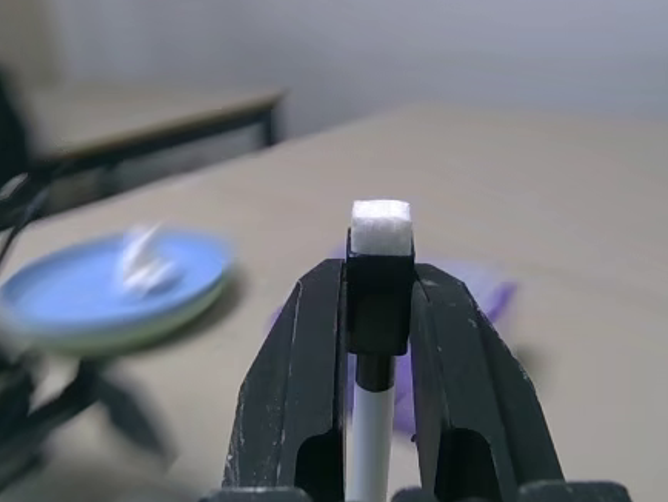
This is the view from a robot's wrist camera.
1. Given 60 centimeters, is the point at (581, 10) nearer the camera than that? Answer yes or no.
no
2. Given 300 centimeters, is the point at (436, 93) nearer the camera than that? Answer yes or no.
yes
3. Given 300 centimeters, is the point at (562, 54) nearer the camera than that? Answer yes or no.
yes
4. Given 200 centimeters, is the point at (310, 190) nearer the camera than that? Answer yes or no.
yes
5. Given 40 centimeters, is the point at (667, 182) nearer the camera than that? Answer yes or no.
no
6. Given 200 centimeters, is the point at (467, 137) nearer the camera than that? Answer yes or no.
yes
